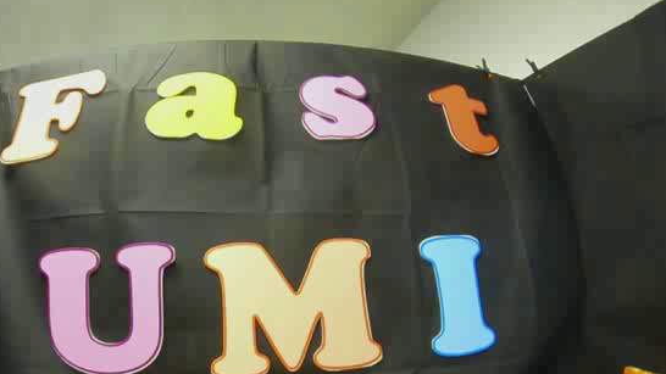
[request] How much is the distance from point column 309, row 218 to point column 414, row 45?
A: 330.3 cm
B: 172.1 cm
[reply] B
[request] In this picture, how far from the camera is point column 133, row 122?
A: 82.5 cm
B: 133.9 cm
C: 31.4 cm
D: 50.9 cm
[reply] A
[request] distance from camera to point column 354, row 39?
A: 217.1 cm
B: 340.2 cm
[reply] A
[request] How far away does point column 414, row 45 sit from the point where this was shot?
A: 27.5 cm
B: 53.9 cm
C: 207.1 cm
D: 105.6 cm
[reply] C
[request] Find the difference in distance from the camera, point column 25, row 55 versus point column 33, row 106.
A: 22.7 cm
B: 2.4 cm
C: 10.7 cm
D: 5.0 cm
[reply] A
[request] Camera distance of point column 153, row 105?
A: 86.3 cm
B: 18.8 cm
C: 184.8 cm
D: 40.3 cm
[reply] A
[request] the depth at point column 309, row 218?
A: 79.8 cm
B: 44.1 cm
[reply] A
